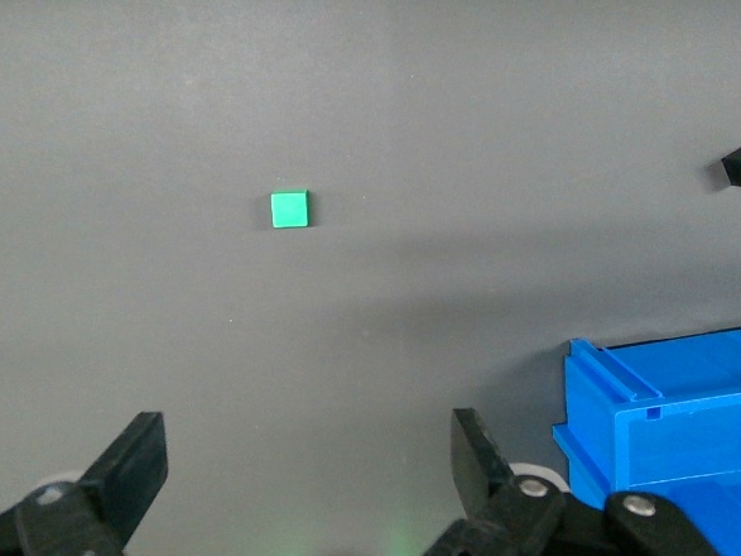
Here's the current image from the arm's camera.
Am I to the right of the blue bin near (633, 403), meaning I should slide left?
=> no
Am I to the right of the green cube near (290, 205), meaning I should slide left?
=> yes
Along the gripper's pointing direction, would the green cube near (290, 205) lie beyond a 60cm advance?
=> no
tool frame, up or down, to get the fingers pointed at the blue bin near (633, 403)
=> down
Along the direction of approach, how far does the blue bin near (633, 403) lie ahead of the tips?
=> 11in
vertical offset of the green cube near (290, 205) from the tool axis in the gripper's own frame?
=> up 3in
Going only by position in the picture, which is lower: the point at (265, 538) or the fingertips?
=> the point at (265, 538)
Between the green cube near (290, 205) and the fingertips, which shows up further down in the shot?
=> the fingertips
